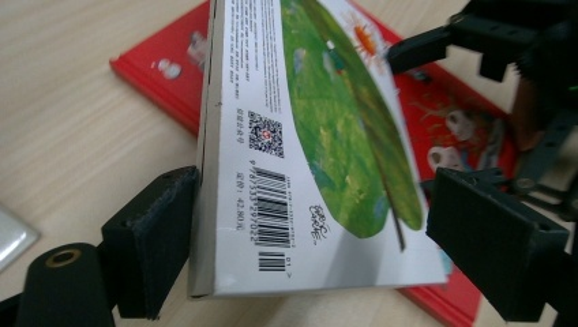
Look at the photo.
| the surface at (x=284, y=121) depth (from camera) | 11.5 centimeters |
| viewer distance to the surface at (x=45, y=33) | 17.4 centimeters |
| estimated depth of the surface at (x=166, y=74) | 17.1 centimeters |
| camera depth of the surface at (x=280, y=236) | 10.7 centimeters |
